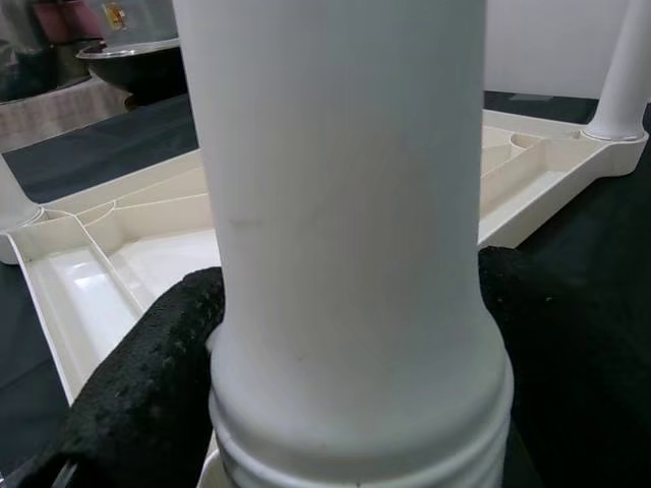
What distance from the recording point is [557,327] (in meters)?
0.064

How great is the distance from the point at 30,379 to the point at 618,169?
1.683 feet

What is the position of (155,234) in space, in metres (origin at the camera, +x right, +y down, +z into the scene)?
(-0.164, -0.009, 0.391)

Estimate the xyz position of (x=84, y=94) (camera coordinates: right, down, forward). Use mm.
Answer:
(-663, -409, 1121)

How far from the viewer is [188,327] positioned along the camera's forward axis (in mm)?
68

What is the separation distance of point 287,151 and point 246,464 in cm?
4.5

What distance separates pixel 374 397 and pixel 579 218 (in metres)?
0.351

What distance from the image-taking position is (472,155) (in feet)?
0.200

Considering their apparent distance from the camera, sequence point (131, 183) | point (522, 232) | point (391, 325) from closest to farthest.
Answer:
1. point (391, 325)
2. point (522, 232)
3. point (131, 183)

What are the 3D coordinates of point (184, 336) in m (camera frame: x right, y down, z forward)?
(-0.023, 0.015, 0.066)

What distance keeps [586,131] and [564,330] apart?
0.450m

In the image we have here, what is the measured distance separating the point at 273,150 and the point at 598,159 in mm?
409

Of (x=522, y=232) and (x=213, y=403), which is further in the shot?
(x=522, y=232)

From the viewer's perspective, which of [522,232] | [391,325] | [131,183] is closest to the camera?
[391,325]

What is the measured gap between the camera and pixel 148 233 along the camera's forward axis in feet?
1.279

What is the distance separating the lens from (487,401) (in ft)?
0.198

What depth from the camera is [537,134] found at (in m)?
0.462

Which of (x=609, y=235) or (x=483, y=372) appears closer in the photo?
(x=483, y=372)

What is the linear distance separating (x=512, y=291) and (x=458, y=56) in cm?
4.3

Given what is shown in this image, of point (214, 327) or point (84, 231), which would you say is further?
point (84, 231)

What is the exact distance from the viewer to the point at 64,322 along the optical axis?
11.33 inches

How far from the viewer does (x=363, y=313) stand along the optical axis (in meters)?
0.056

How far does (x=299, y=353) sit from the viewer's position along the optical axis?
0.188ft
